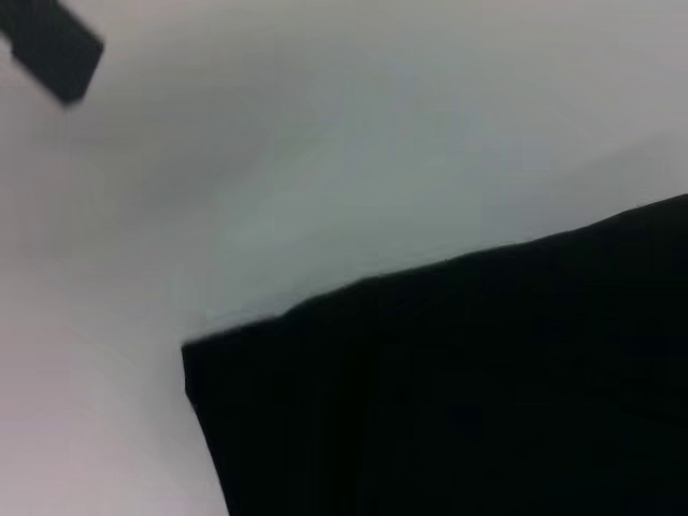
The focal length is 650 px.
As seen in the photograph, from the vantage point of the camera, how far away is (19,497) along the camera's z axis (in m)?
0.254

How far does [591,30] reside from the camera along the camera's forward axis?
0.338m

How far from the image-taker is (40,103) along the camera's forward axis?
0.940ft

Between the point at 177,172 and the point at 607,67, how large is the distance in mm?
220

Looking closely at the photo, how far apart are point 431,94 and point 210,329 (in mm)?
153

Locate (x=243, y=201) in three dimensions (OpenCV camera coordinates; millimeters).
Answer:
(-48, -26, 292)

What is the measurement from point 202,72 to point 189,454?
16.9 cm

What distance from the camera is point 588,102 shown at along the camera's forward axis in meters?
0.329

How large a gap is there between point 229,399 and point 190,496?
0.041 meters

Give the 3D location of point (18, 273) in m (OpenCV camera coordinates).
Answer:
(-0.137, 0.006, 0.270)

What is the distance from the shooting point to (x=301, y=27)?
313 mm

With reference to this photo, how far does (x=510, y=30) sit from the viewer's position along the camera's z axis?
13.01 inches

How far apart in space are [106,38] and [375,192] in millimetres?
140

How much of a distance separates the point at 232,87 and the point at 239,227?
0.067 meters

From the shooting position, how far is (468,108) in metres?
0.318

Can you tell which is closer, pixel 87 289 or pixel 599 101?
pixel 87 289

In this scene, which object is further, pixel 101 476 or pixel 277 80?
pixel 277 80

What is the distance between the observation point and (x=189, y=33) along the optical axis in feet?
0.997

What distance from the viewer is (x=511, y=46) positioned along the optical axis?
1.078ft

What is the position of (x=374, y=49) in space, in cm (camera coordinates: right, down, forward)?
(1.2, -10.2, 31.7)

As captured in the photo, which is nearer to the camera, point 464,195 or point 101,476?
point 101,476
